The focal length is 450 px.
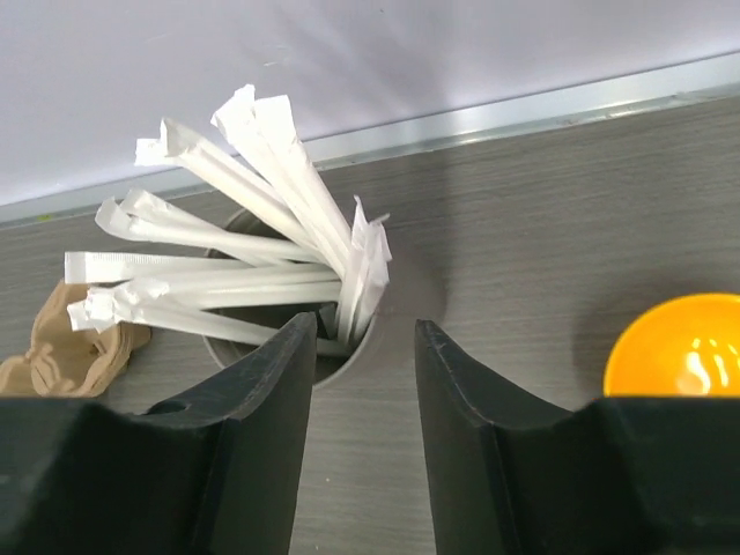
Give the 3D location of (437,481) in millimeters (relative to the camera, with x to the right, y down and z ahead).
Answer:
(14, 43, 94)

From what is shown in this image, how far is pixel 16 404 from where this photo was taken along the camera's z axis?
0.03m

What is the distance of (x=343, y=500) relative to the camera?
372mm

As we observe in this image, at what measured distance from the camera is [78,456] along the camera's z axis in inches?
1.37

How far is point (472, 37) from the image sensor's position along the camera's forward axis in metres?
0.29

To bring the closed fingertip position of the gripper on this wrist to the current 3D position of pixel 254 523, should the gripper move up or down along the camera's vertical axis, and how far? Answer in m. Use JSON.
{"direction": "down", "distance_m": 0.024}

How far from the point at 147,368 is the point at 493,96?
413mm

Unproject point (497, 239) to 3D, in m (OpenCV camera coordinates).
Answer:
(0.096, -0.028, 0.346)

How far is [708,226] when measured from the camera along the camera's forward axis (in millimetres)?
299

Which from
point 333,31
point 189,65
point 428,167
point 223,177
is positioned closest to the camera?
point 223,177

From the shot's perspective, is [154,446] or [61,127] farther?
[61,127]

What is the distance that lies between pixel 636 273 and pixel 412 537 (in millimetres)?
258

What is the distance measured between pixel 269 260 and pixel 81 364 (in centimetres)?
31.2

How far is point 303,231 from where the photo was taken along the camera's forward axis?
23.8cm

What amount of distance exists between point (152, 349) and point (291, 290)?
272 millimetres

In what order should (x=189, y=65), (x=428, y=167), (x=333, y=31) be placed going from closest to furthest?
(x=333, y=31) → (x=189, y=65) → (x=428, y=167)

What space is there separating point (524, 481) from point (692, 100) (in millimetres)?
362

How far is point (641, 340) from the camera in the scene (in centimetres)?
26.5

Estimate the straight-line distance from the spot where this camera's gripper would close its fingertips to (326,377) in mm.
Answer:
82

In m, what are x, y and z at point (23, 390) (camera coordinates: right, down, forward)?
(-0.362, 0.118, 0.466)

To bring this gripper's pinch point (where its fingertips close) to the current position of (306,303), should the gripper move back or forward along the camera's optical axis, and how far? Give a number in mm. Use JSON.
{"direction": "forward", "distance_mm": 144}

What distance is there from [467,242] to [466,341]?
0.08 metres

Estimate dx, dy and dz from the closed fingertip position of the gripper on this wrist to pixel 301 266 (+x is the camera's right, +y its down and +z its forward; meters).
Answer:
(-0.039, -0.024, 0.118)

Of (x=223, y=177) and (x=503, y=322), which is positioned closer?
(x=223, y=177)

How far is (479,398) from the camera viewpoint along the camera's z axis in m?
0.08

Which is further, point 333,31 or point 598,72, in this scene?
point 598,72

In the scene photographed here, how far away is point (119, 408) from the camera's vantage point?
0.47 metres
